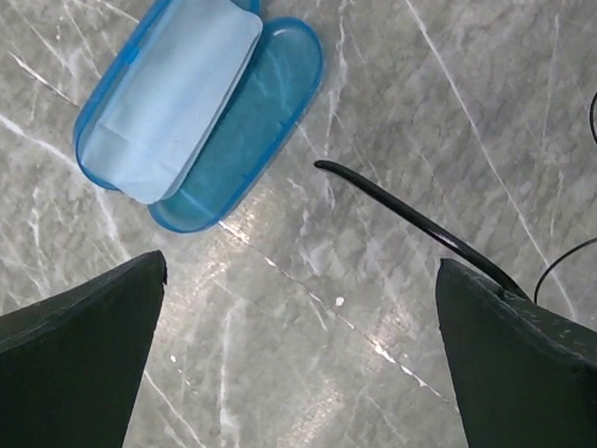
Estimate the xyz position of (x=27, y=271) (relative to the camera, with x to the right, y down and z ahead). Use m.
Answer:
(-0.196, 0.035, 0.355)

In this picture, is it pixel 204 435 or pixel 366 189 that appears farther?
pixel 204 435

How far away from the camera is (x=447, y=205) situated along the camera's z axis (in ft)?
1.09

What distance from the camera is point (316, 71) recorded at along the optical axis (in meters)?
0.33

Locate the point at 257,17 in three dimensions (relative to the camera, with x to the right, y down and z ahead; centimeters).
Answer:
(-2.6, -13.3, 30.7)

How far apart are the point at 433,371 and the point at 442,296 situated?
0.743 feet

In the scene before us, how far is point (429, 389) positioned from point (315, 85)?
0.23m

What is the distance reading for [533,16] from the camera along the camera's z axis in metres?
0.31

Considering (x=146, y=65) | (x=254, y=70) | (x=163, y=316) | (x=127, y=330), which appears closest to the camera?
(x=127, y=330)

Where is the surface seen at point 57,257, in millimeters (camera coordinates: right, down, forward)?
(-174, 24, 353)

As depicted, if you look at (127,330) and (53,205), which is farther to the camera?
(53,205)

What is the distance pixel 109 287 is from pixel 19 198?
0.28 metres

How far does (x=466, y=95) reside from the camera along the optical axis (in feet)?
1.06

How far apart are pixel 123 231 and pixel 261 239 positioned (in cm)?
9.9

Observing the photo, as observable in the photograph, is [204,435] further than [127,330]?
Yes

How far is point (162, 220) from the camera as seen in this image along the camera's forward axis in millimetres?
332

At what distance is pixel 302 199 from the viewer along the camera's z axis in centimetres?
33.7

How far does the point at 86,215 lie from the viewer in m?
0.35

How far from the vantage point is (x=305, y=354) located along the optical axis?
1.144 feet

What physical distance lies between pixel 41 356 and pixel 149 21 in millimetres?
245

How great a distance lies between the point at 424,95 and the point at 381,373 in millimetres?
199

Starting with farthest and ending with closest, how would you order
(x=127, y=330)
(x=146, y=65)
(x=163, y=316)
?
1. (x=163, y=316)
2. (x=146, y=65)
3. (x=127, y=330)

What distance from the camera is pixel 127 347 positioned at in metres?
0.12
